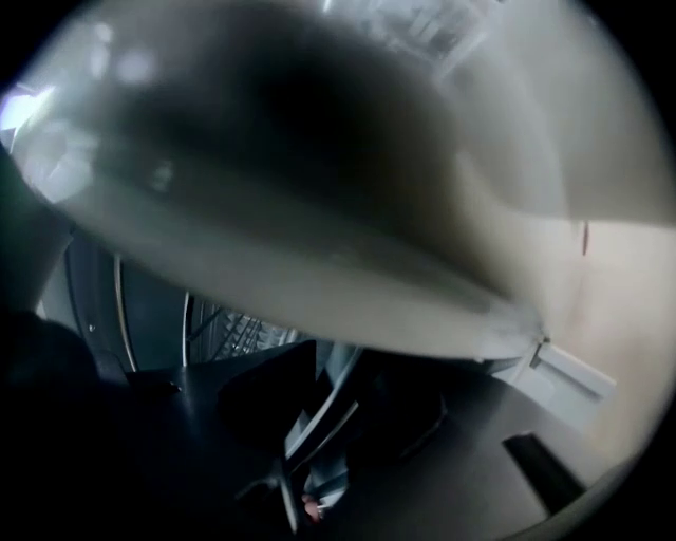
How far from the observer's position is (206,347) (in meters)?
0.26

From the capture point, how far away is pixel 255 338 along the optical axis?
0.27 m

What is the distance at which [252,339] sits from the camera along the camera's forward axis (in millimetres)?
269

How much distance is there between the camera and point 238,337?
0.26 metres

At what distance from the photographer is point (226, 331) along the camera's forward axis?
257 millimetres

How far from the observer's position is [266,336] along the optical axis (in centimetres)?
27.1

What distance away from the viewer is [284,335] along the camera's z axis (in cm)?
27.5
